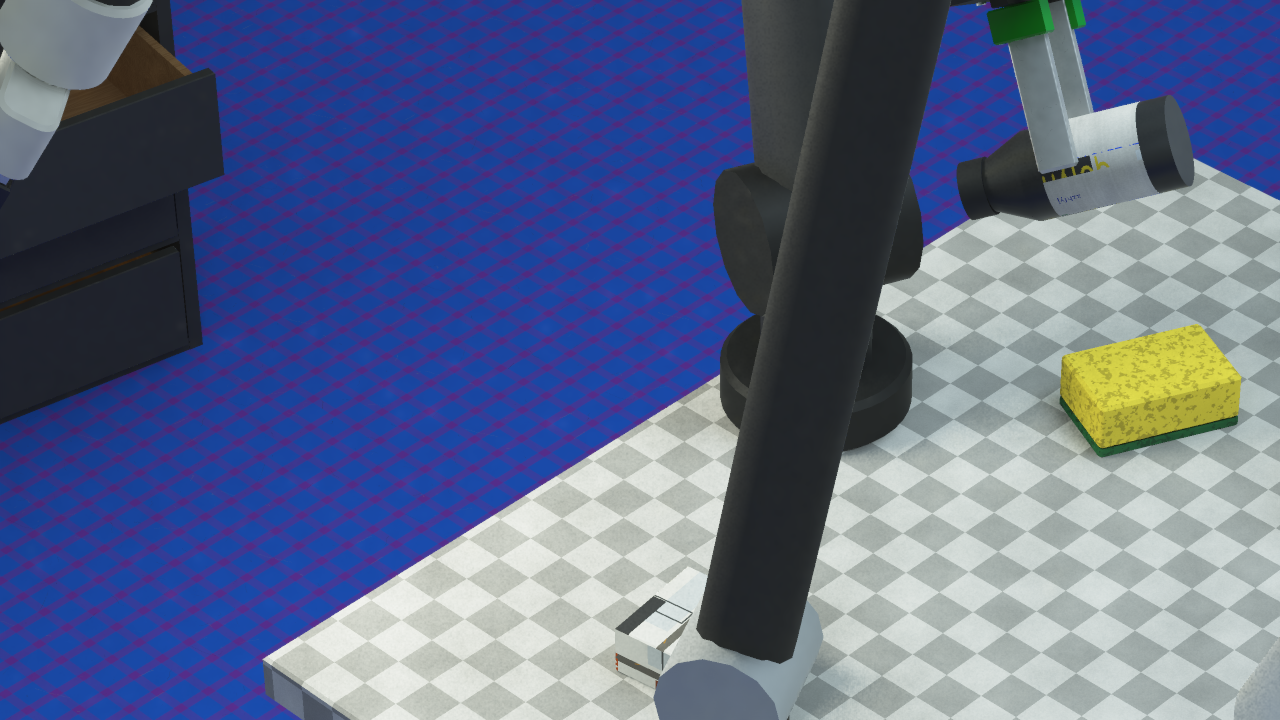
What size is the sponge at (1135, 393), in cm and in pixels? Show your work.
Actual size ≈ 10.3 cm
Edges: (1065, 410), (1235, 370)
Apparent size = √((1235 − 1065)² + (410 − 370)²) = 175 px
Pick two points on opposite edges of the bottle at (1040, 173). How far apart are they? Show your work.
Actual size ≈ 11.8 cm
Edges: (959, 193), (1189, 138)
Apparent size = √((1189 − 959)² + (193 − 138)²) = 236 px
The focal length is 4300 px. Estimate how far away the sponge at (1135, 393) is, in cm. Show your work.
Depth = focal length × actual size / apparent size = 4300 × 10.3 / 175 = 253.1 cm
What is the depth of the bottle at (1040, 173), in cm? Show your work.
Depth = focal length × actual size / apparent size = 4300 × 11.8 / 236 = 215.0 cm
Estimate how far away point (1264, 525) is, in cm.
248.9
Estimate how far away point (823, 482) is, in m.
2.127
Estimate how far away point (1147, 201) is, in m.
2.756
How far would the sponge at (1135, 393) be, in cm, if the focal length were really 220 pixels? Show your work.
Depth = focal length × actual size / apparent size = 220 × 10.3 / 175 = 12.9 cm
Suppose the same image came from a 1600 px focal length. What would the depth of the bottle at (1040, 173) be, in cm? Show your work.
Depth = focal length × actual size / apparent size = 1600 × 11.8 / 236 = 80.0 cm
